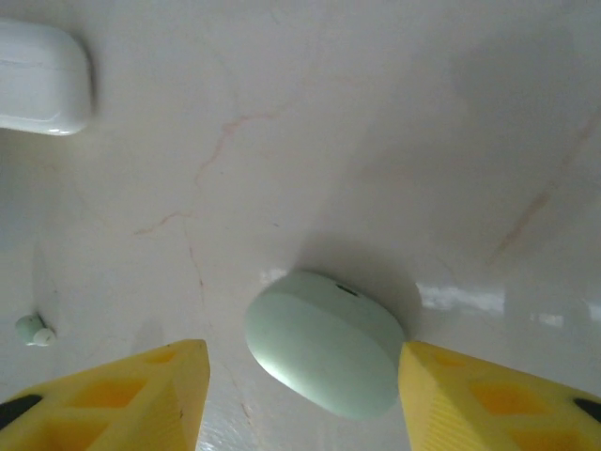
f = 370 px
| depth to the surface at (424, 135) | 11.0cm |
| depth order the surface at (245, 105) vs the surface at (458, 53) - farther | the surface at (245, 105) |
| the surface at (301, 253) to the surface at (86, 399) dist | 8.9cm |
